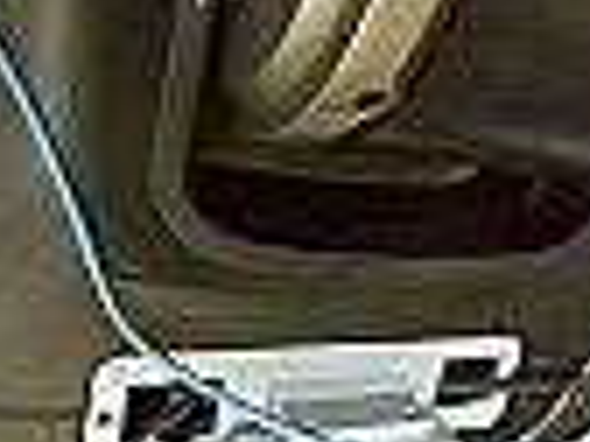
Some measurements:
the point at [389, 228] minus the point at [403, 31] depth - 0.127 m
real distance the point at [284, 389] to the point at [403, 31] - 0.174 m
estimated 3D distance, the point at [193, 87] to the point at [94, 150] - 0.043 m
lens-to-point at [94, 150] distance - 0.201 m
camera-to-point at [284, 389] distance - 0.270 m
the point at [80, 382] range from camera - 0.230 m
